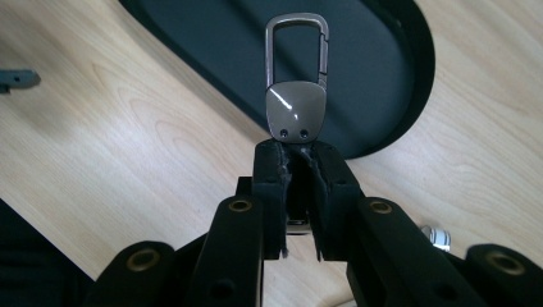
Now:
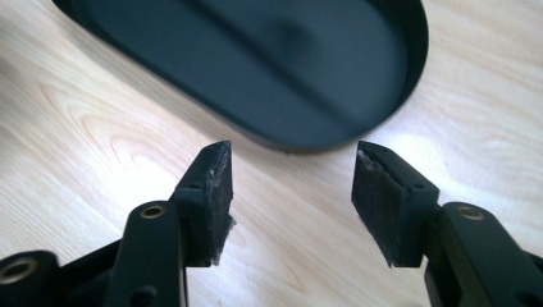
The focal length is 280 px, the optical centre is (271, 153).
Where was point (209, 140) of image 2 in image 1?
[240, 135]
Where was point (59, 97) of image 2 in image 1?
[110, 79]
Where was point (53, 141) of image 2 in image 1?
[104, 118]
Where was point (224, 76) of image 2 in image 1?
[258, 80]
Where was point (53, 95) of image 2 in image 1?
[104, 75]
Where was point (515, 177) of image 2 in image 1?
[472, 195]
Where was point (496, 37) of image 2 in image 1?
[488, 80]
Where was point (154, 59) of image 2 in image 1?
[197, 55]
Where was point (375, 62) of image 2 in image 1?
[387, 87]
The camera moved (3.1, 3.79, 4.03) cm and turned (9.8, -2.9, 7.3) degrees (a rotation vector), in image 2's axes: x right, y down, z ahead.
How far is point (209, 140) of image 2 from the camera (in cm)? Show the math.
Match in image 1: (240, 135)
Lens distortion: small
Corrected for the turn = (240, 135) rotated by (-9.8, 2.9, -7.3) degrees = (255, 186)
Shift in x = 255 - 209 = 46 px
Pixels from centre = 255 - 271 = -16 px
Depth = (focal length * move right - pixels from centre * move ahead) / shift = (280 * 3.1 - (-16) * 4.03) / 46 = (868 - (-64.48)) / 46 = 932.48 / 46 = 20.3 cm
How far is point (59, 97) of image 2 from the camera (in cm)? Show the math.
Match in image 1: (110, 79)
Lens distortion: small
Corrected for the turn = (110, 79) rotated by (-9.8, 2.9, -7.3) degrees = (127, 149)
Shift in x = 127 - 59 = 68 px
Pixels from centre = 127 - 271 = -144 px
Depth = (focal length * move right - pixels from centre * move ahead) / shift = (280 * 3.1 - (-144) * 4.03) / 68 = (868 - (-580.32)) / 68 = 1448.32 / 68 = 21.3 cm
